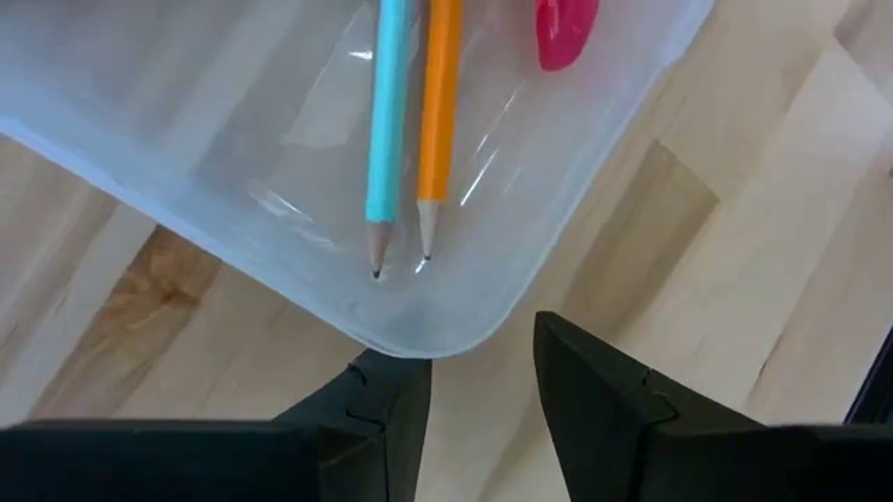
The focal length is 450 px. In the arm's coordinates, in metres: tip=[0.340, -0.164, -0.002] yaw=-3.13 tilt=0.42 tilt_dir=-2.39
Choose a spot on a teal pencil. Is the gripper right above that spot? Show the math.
Teal pencil: pixel (392, 50)
Spot straight below the gripper: (470, 322)
Error right in the image ~ -0.022 m
Error up in the image ~ 0.066 m
Image right, in the arm's axes = (cos(yaw), sin(yaw)) = (cos(-3.13), sin(-3.13)) = (-1.000, -0.012)
Image up, in the arm's axes = (-sin(yaw), cos(yaw)) = (0.012, -1.000)
Move = error right * image right + error up * image up = -0.022 * (-1.000, -0.012) + 0.066 * (0.012, -1.000) = (0.023, -0.066) m
New position = tip + move = (0.340, -0.164) + (0.023, -0.066) = (0.363, -0.230) m
Distance to move = sqrt(0.023**2 + (-0.066)**2) = 0.070 m
Lined up (within 0.02 m)? 0.070 >= 0.02, so no
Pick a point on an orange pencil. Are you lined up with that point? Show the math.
Orange pencil: pixel (444, 32)
Spot straight below the gripper: (470, 322)
Error right in the image ~ -0.010 m
Error up in the image ~ 0.071 m
Image right, in the arm's axes = (cos(yaw), sin(yaw)) = (cos(-3.13), sin(-3.13)) = (-1.000, -0.012)
Image up, in the arm's axes = (-sin(yaw), cos(yaw)) = (0.012, -1.000)
Move = error right * image right + error up * image up = -0.010 * (-1.000, -0.012) + 0.071 * (0.012, -1.000) = (0.011, -0.071) m
New position = tip + move = (0.340, -0.164) + (0.011, -0.071) = (0.351, -0.235) m
Distance to move = sqrt(0.011**2 + (-0.071)**2) = 0.072 m
Lined up (within 0.02 m)? 0.072 >= 0.02, so no
